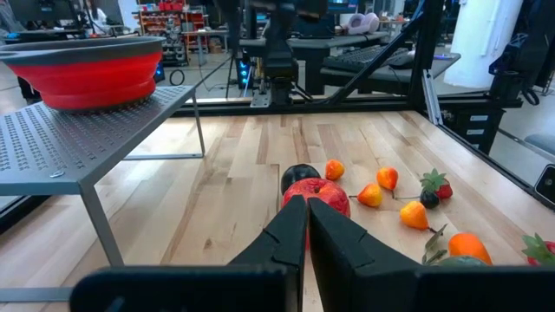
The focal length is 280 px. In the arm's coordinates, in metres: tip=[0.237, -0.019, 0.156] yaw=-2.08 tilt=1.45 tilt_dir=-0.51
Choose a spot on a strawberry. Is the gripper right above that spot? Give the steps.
Strawberry: pixel (540, 250)
Going straight down, the gripper lands: below the picture
Offset right in the picture ≈ 0.282 m
Offset up in the picture ≈ 0.148 m
Picture right, in the arm's axes = (cos(yaw), sin(yaw)) = (cos(-2.08), sin(-2.08)) = (-0.487, -0.873)
Picture up, in the arm's axes = (-sin(yaw), cos(yaw)) = (0.873, -0.487)
Move = offset right · picture right + offset up · picture up = 0.282 · (-0.487, -0.873) + 0.148 · (0.873, -0.487) = (-0.008, -0.318) m
New position = tip + move = (0.237, -0.019) + (-0.008, -0.318) = (0.229, -0.337) m
Length of the move = √((-0.008)² + (-0.318)²) = 0.318 m
Lined up (within 0.02 m)? 0.318 ≥ 0.02, so no
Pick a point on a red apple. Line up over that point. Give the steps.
Red apple: pixel (313, 186)
Going straight down, the gripper lands: below the picture
Offset right in the picture ≈ 0.024 m
Offset up in the picture ≈ 0.186 m
Picture right, in the arm's axes = (cos(yaw), sin(yaw)) = (cos(-2.08), sin(-2.08)) = (-0.487, -0.873)
Picture up, in the arm's axes = (-sin(yaw), cos(yaw)) = (0.873, -0.487)
Move = offset right · picture right + offset up · picture up = 0.024 · (-0.487, -0.873) + 0.186 · (0.873, -0.487) = (0.151, -0.112) m
New position = tip + move = (0.237, -0.019) + (0.151, -0.112) = (0.388, -0.131) m
Length of the move = √(0.151² + (-0.112)²) = 0.188 m
Lined up before moving (within 0.02 m)? 0.188 ≥ 0.02, so no
